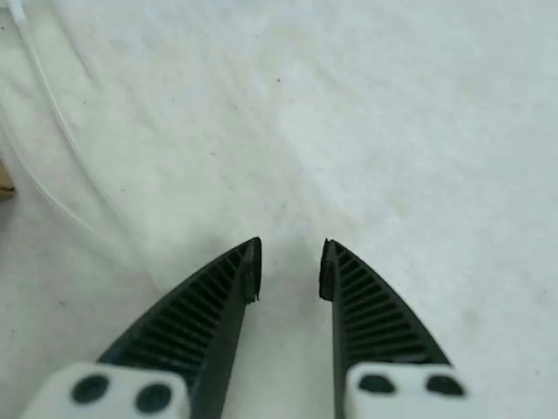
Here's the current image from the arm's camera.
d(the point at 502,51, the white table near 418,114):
4.1 cm
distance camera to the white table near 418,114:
15.0 cm
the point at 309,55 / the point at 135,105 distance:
7.1 cm
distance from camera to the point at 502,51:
15.1 cm
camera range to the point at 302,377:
14.1 cm
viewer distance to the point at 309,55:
15.4 cm
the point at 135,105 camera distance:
15.5 cm
